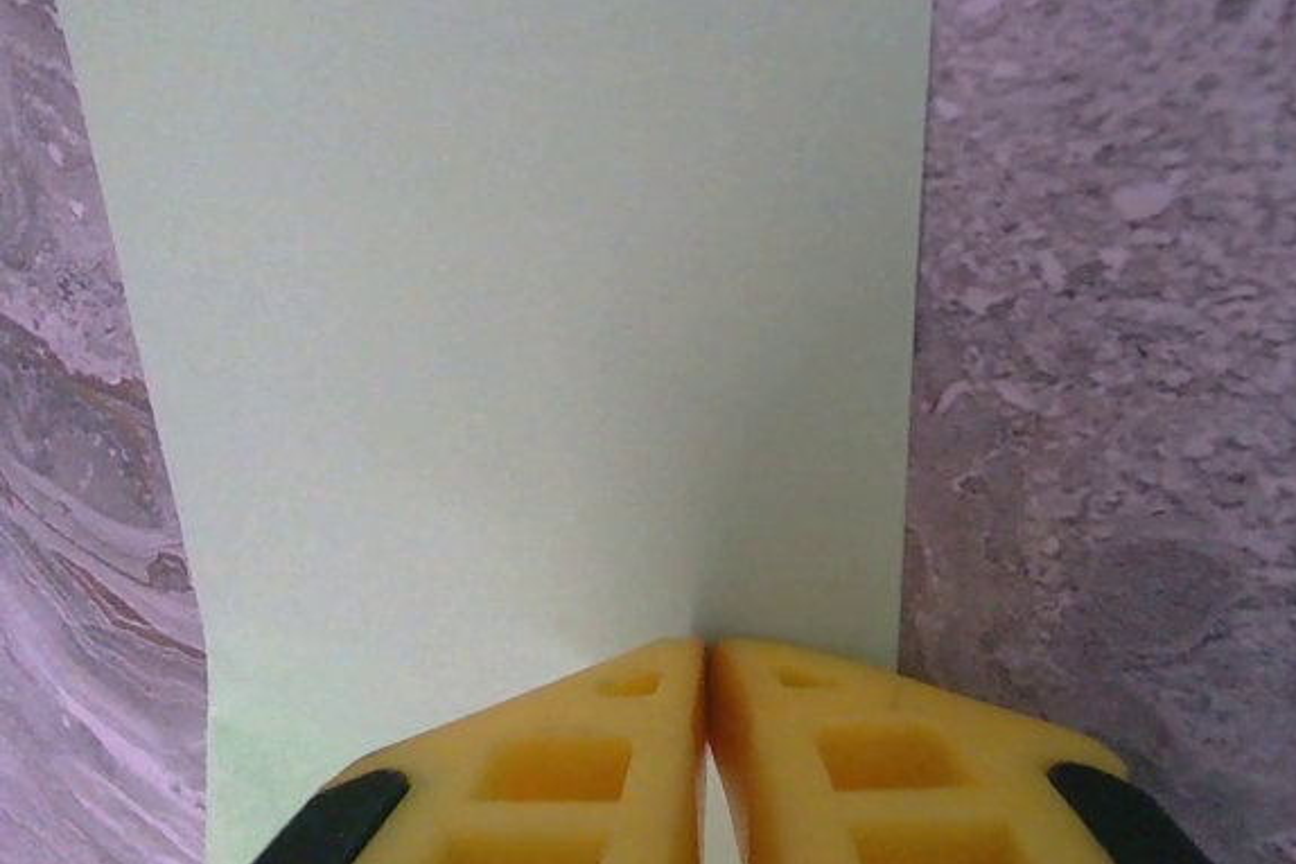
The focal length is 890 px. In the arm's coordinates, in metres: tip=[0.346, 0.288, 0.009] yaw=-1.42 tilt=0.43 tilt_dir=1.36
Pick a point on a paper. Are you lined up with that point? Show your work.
Paper: pixel (497, 206)
Spot straight below the gripper: (735, 675)
Offset right in the image ~ -0.023 m
Offset up in the image ~ 0.050 m
Image right, in the arm's axes = (cos(yaw), sin(yaw)) = (cos(-1.42), sin(-1.42)) = (0.150, -0.989)
Image up, in the arm's axes = (-sin(yaw), cos(yaw)) = (0.989, 0.150)
Move = offset right * image right + offset up * image up = -0.023 * (0.150, -0.989) + 0.050 * (0.989, 0.150) = (0.046, 0.030) m
New position = tip + move = (0.346, 0.288) + (0.046, 0.030) = (0.392, 0.318) m
Distance to move = sqrt(0.046**2 + 0.030**2) = 0.055 m
Lined up (within 0.02 m)? 0.055 >= 0.02, so no
